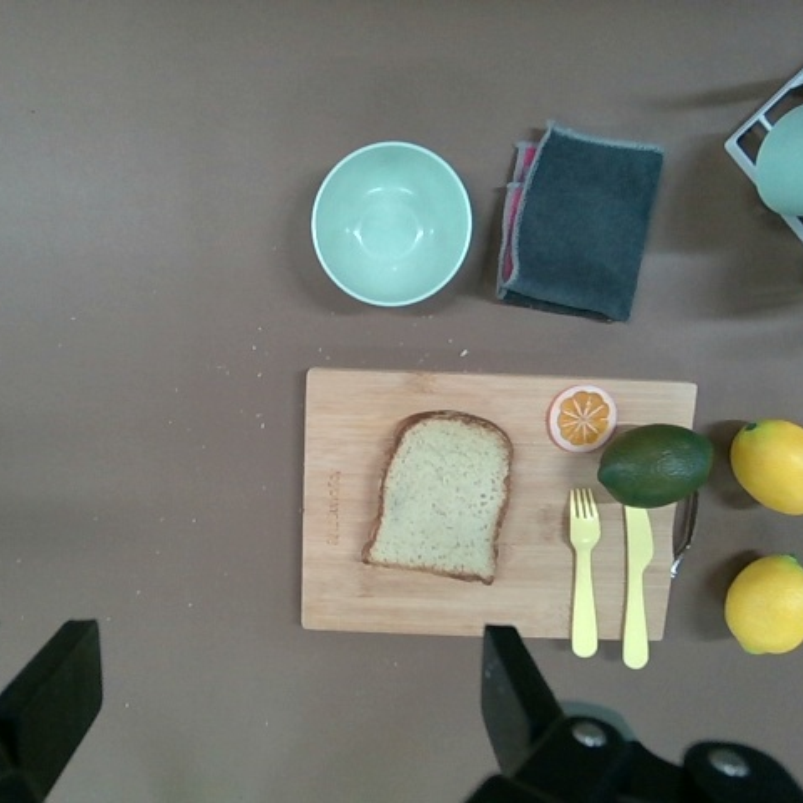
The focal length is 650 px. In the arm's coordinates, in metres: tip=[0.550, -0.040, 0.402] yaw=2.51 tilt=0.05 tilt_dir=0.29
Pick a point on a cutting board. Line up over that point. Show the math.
Cutting board: pixel (357, 409)
Going straight down, the gripper lands at: (337, 403)
Gap right in the image ≈ 0.018 m
Gap up in the image ≈ -0.006 m
Image right, in the arm's axes = (cos(yaw), sin(yaw)) = (cos(2.51), sin(2.51)) = (-0.807, 0.590)
Image up, in the arm's axes = (-sin(yaw), cos(yaw)) = (-0.590, -0.807)
Move = gap right * image right + gap up * image up = 0.018 * (-0.807, 0.590) + (-0.006) * (-0.590, -0.807) = (-0.011, 0.015) m
Target = tip + move = (0.550, -0.040) + (-0.011, 0.015) = (0.539, -0.025) m
Length of the move = sqrt((-0.011)^2 + 0.015^2) = 0.019 m
Lined up before moving (within 0.02 m)? 0.019 < 0.02, so yes
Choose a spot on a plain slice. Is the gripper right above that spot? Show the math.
Plain slice: pixel (445, 485)
Going straight down, the gripper lands at: (337, 403)
Gap right in the image ≈ 0.091 m
Gap up in the image ≈ -0.068 m
Image right, in the arm's axes = (cos(yaw), sin(yaw)) = (cos(2.51), sin(2.51)) = (-0.807, 0.590)
Image up, in the arm's axes = (-sin(yaw), cos(yaw)) = (-0.590, -0.807)
Move = gap right * image right + gap up * image up = 0.091 * (-0.807, 0.590) + (-0.068) * (-0.590, -0.807) = (-0.033, 0.109) m
Target = tip + move = (0.550, -0.040) + (-0.033, 0.109) = (0.517, 0.069) m
Length of the move = sqrt((-0.033)^2 + 0.109^2) = 0.114 m
Lined up (within 0.02 m)? 0.114 >= 0.02, so no
